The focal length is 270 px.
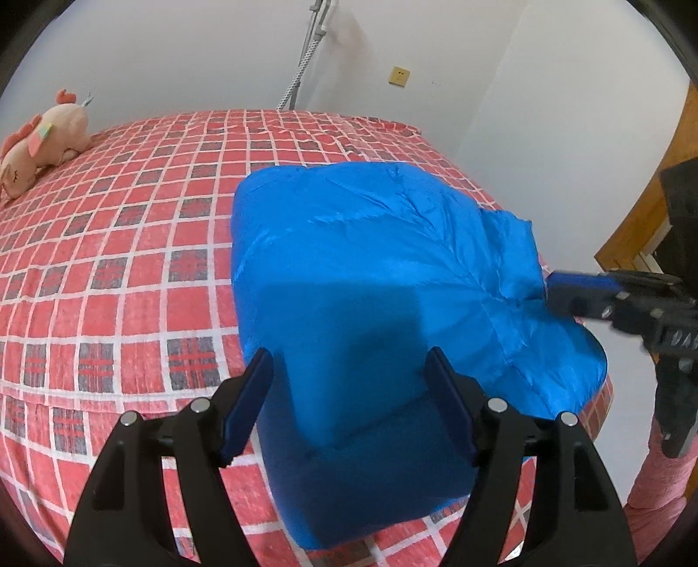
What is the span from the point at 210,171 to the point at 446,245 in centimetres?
35.2

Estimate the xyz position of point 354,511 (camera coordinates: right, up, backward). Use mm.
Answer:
(1, -90, -80)

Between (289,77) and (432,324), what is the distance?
1091mm

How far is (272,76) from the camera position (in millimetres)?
760

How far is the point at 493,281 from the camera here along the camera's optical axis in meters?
0.183

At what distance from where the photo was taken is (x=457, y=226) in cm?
19.3

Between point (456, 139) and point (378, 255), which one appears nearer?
point (378, 255)

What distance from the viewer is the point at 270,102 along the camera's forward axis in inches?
33.39

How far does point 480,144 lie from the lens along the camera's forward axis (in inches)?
46.45

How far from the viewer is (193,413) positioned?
2.50 inches

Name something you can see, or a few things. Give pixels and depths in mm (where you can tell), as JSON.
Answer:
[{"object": "bed", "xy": [109, 262]}, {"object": "pink plush toy", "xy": [39, 144]}, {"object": "bright blue puffy jacket", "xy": [371, 271], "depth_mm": 150}]

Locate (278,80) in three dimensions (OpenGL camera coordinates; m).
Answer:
(-0.282, 0.796, -0.782)

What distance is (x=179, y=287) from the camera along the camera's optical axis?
0.208m

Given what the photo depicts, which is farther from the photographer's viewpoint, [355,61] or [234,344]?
[355,61]

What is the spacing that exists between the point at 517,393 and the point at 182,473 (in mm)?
151

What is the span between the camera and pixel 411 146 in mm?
644

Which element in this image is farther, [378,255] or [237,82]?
[237,82]

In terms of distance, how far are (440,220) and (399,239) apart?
0.047 m
